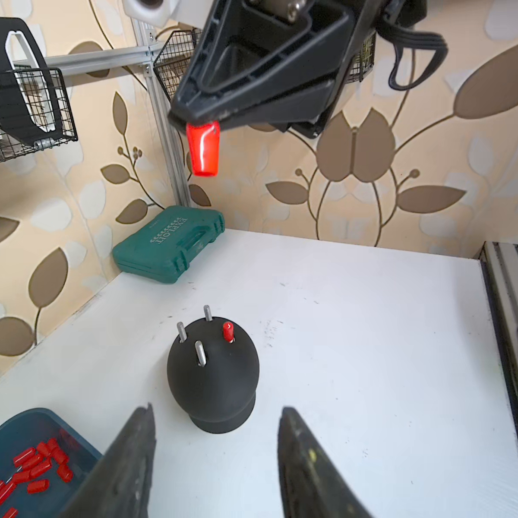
Q: Where do I need to move, side to side and up and down, to be pointing at the red sleeve at (202,148)? (in metres)
A: Left: 0.006 m and up: 0.071 m.
Q: how far is the red sleeve at (202,148) in front of gripper along the direction its pointing
(in metres)
A: 0.070 m.
